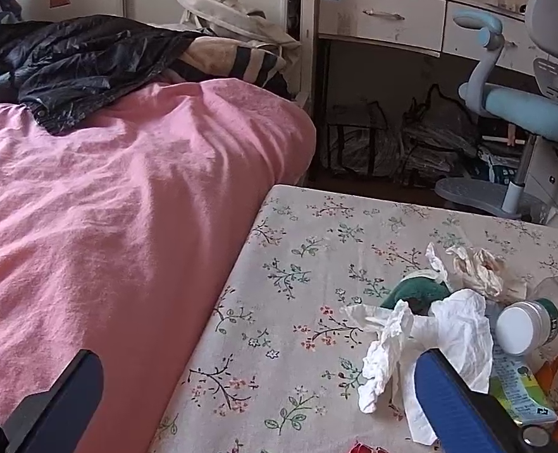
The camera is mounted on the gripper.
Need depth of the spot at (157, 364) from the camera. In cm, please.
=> I'd say 26.0 cm.
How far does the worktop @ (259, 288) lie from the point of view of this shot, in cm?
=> About 35.2 cm from the camera.
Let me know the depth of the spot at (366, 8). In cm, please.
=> It's about 108.8 cm away.
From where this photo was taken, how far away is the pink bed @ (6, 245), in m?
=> 0.272 m, roughly.
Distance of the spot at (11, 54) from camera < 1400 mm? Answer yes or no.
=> Yes.
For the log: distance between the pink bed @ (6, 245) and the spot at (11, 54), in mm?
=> The distance is about 951 mm.
